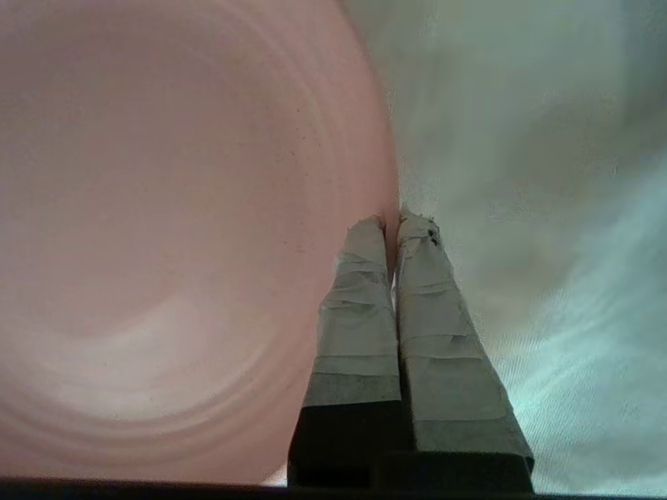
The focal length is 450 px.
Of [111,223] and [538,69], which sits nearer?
[538,69]

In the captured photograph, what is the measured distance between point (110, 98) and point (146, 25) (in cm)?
2.9

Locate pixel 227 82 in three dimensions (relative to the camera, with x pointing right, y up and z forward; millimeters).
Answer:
(-36, 57, 155)

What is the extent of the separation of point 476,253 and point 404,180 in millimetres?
32

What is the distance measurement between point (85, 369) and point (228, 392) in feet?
0.19

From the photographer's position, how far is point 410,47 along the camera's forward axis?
0.13 metres

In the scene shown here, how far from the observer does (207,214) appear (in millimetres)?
165

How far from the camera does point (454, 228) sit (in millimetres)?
136

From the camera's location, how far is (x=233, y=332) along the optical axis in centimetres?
17.0

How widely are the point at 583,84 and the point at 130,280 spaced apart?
165 millimetres

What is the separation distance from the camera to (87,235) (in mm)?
171

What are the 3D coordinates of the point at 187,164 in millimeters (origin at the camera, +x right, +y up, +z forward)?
(-52, 30, 164)

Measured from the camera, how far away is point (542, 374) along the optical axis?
13.9 cm

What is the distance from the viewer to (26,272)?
17.4 centimetres

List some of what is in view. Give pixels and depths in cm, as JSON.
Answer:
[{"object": "plate", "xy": [114, 243], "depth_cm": 17.1}]

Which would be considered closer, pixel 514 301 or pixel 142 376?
pixel 514 301

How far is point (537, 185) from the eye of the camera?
0.13 m
